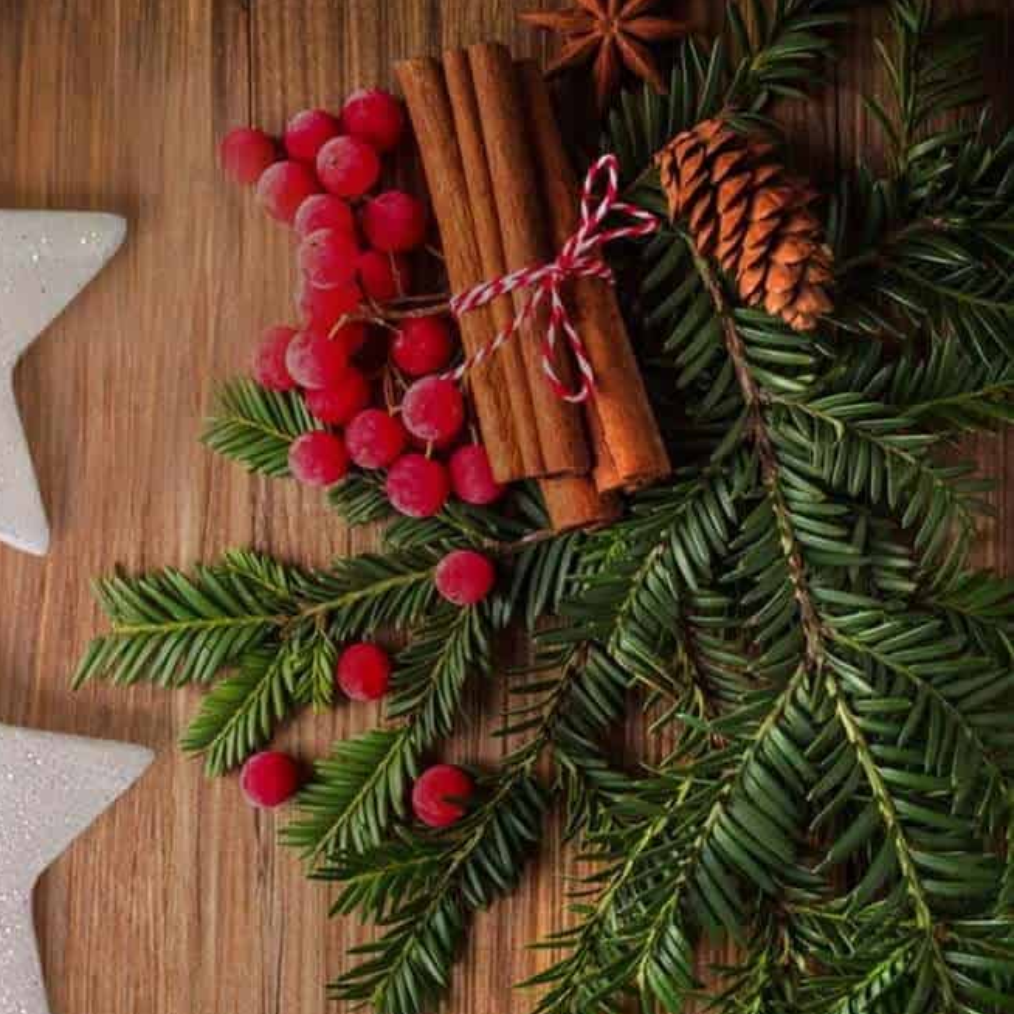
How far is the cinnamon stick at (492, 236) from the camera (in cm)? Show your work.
Endpoints: (459, 49), (530, 478)
True size ≈ 6.0 cm
Size in pixels = √((530 − 459)² + (478 − 49)²) = 435 px
Focal length ≈ 2690 px
Distance = focal length × true size ÷ size in pixels = 2690 × 6.0 ÷ 435 = 37.1 cm
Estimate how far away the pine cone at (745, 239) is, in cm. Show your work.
Endpoints: (678, 135), (831, 308)
True size ≈ 3.0 cm
Size in pixels = √((831 − 678)² + (308 − 135)²) = 231 px
Distance = focal length × true size ÷ size in pixels = 2690 × 3.0 ÷ 231 = 34.9 cm
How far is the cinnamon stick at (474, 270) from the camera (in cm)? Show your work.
Endpoints: (420, 56), (519, 478)
True size ≈ 6.0 cm
Size in pixels = √((519 − 420)² + (478 − 56)²) = 433 px
Distance = focal length × true size ÷ size in pixels = 2690 × 6.0 ÷ 433 = 37.3 cm
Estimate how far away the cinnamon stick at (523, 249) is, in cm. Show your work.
Endpoints: (506, 51), (558, 475)
True size ≈ 5.9 cm
Size in pixels = √((558 − 506)² + (475 − 51)²) = 427 px
Distance = focal length × true size ÷ size in pixels = 2690 × 5.9 ÷ 427 = 37.2 cm
